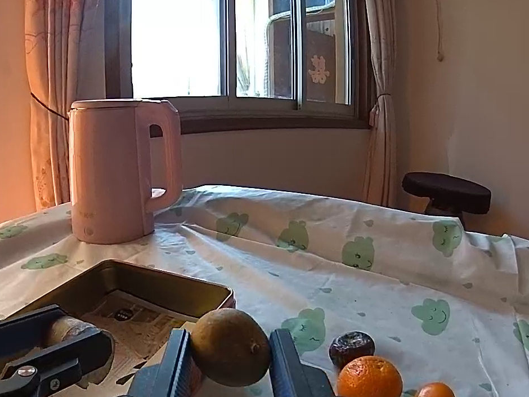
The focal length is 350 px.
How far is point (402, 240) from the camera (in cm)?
40.6
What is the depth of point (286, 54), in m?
1.726
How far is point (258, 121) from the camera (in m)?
1.576
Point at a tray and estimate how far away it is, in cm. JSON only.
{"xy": [187, 297], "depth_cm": 32.0}
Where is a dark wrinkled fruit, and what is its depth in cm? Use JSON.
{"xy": [352, 344], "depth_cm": 25.3}
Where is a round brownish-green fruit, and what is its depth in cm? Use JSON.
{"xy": [230, 347], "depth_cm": 10.7}
